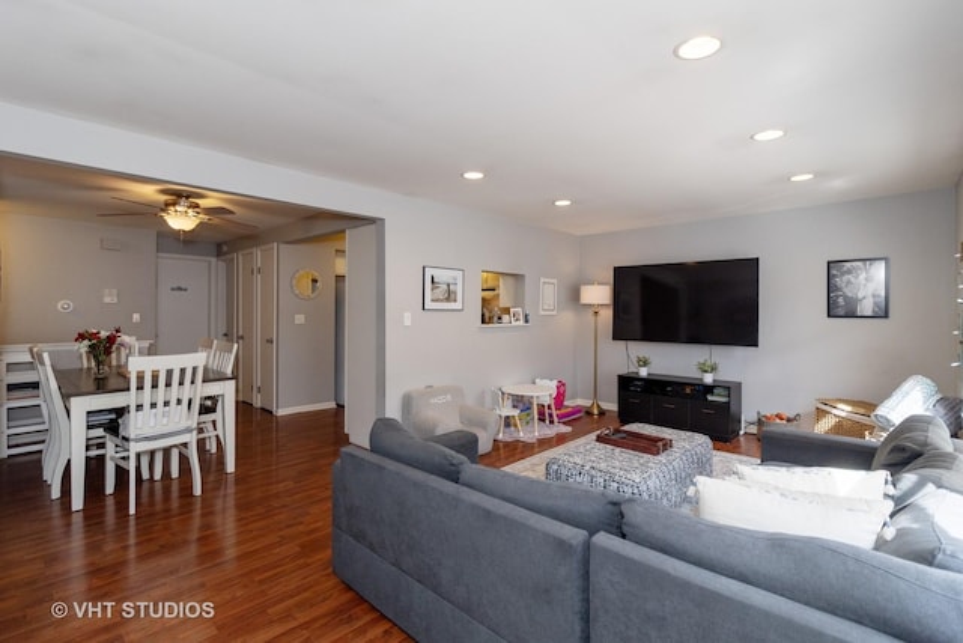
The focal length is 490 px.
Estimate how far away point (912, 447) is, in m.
2.119
